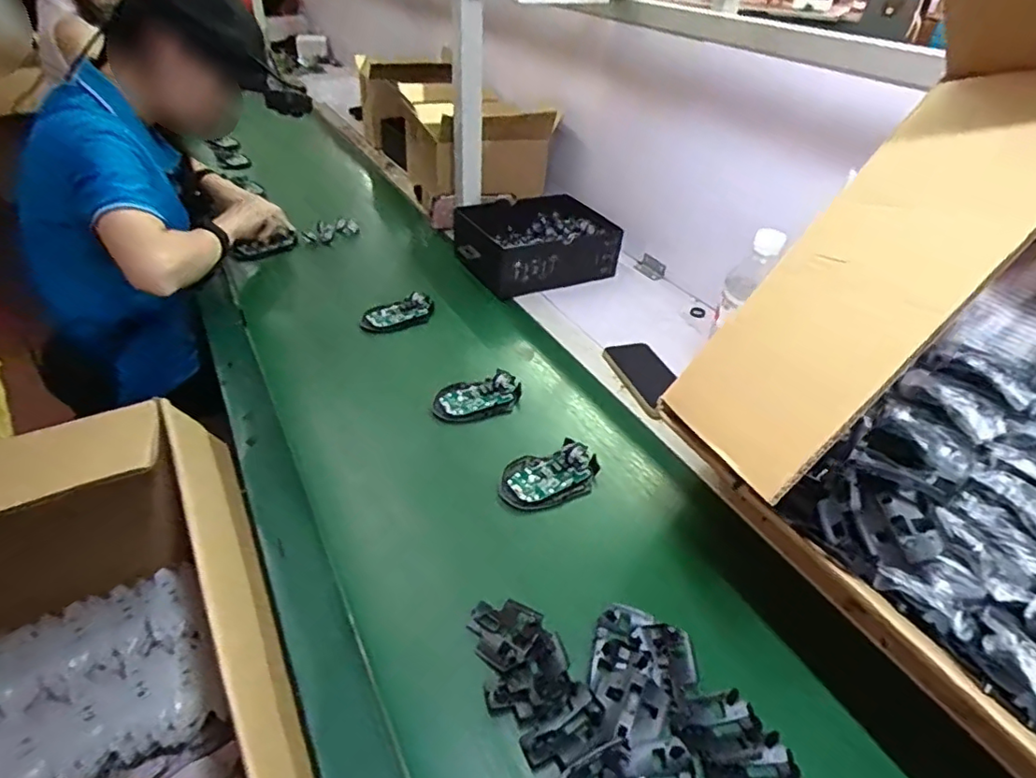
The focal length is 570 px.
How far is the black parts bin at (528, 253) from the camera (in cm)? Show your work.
Opposite edges: (457, 257), (623, 231)
Physical span ≈ 30.1 cm
Span in pixels = √((623 - 457)² + (257 - 231)²) = 168 px
Distance = focal length × physical span / span in pixels = 570 × 30.1 / 168 = 102.1 cm
